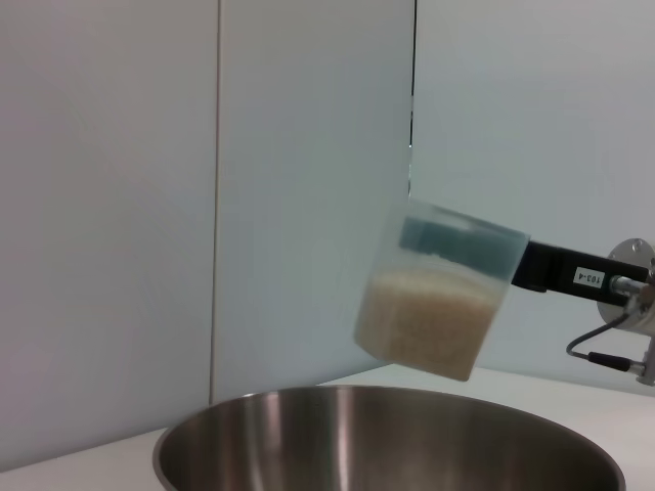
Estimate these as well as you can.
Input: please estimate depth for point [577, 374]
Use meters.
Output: 0.811 m
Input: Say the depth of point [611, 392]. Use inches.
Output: 30.7 in
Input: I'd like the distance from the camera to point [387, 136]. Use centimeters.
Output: 89.9 cm
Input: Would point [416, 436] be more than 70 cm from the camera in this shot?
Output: no
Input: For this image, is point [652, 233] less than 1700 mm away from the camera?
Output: yes
